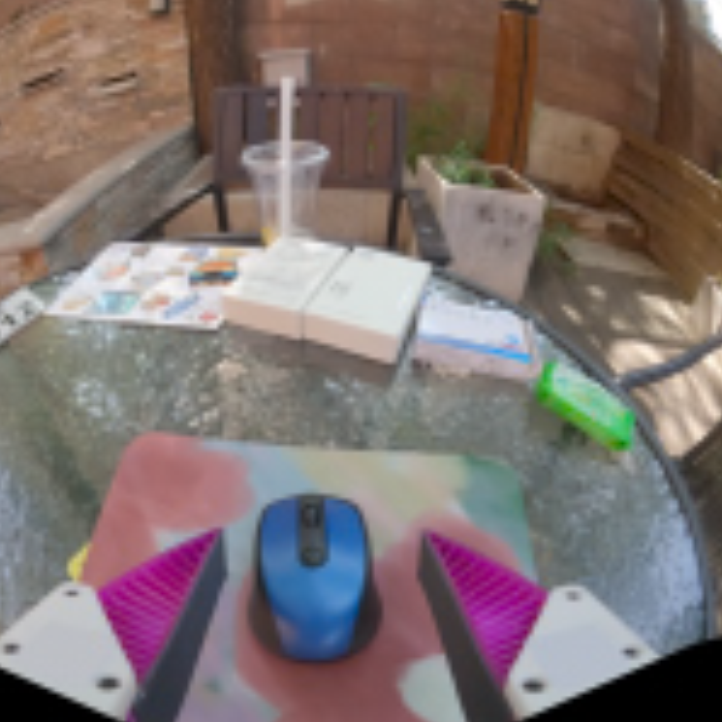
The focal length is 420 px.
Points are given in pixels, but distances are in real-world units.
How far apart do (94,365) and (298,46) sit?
10.069 feet

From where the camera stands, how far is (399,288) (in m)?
0.356

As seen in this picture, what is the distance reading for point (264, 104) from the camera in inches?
34.68

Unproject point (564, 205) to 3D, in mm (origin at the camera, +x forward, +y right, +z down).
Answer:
(2519, 1407, -1062)

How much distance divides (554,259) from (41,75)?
3912 millimetres

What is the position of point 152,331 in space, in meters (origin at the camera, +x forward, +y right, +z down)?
(0.337, -0.180, -0.027)

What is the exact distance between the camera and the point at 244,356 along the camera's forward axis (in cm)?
32.0

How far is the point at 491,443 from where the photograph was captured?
0.900ft

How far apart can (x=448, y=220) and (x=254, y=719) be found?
5.039 feet

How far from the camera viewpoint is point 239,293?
0.337 metres

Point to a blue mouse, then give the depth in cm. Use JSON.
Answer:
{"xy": [317, 574], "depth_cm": 16.9}

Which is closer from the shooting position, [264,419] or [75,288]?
[264,419]

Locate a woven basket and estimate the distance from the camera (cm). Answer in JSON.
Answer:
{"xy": [486, 225], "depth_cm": 148.6}

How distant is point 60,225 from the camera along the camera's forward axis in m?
1.261

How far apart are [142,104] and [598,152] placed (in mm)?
3475

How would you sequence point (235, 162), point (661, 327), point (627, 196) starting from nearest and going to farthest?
point (235, 162), point (661, 327), point (627, 196)

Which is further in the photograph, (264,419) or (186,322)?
(186,322)

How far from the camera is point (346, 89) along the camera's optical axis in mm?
875

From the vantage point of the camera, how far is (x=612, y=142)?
2.604 m

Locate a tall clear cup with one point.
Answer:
(288, 172)
